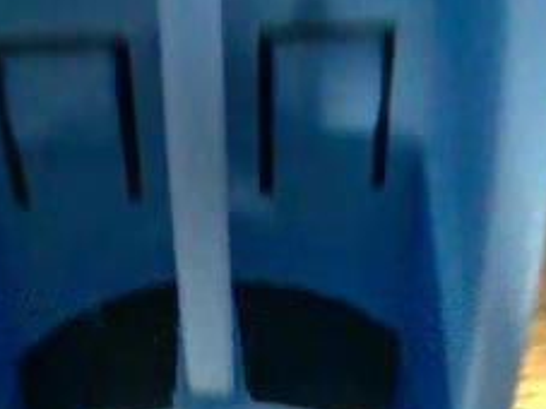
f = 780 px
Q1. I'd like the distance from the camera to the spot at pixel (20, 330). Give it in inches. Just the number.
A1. 3.0

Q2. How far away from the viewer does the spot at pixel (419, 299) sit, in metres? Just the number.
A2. 0.077

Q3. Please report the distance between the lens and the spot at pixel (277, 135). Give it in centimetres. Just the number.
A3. 7.2

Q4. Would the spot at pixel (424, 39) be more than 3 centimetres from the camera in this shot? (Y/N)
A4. Y

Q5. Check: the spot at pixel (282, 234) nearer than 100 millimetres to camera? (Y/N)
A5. Y

